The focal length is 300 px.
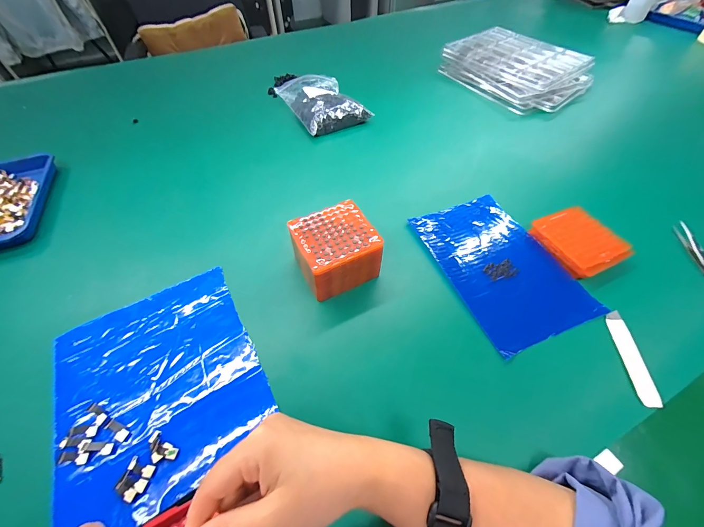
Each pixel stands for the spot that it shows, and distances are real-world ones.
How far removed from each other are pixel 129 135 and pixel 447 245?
0.792m

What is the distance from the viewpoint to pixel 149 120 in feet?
2.599

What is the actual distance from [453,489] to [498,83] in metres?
0.745

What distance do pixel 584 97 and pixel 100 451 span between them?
1.009 metres

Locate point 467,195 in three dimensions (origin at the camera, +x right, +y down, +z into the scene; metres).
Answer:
(0.188, -0.110, 0.487)

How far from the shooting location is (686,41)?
0.858m

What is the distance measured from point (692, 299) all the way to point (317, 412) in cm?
46.1

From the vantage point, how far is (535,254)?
40.3cm

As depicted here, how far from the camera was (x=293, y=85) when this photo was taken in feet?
2.139

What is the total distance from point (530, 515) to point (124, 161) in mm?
890

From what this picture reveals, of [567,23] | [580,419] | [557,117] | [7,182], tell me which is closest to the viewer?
[580,419]

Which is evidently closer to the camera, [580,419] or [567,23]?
[580,419]

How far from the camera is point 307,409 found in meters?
0.300

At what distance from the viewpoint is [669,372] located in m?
0.307

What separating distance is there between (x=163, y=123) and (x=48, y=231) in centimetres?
50.7

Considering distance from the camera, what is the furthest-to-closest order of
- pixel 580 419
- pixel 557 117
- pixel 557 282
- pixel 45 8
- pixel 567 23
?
1. pixel 45 8
2. pixel 567 23
3. pixel 557 117
4. pixel 557 282
5. pixel 580 419

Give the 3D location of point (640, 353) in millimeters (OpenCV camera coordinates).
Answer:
(312, 98, 325)

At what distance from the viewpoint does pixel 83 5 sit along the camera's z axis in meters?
1.867

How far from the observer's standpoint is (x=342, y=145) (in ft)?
1.908

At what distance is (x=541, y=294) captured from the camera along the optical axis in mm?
371

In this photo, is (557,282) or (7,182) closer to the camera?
(557,282)

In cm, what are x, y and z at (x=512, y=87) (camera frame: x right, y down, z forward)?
(33.8, -37.3, 63.6)

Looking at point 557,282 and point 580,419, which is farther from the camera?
point 557,282
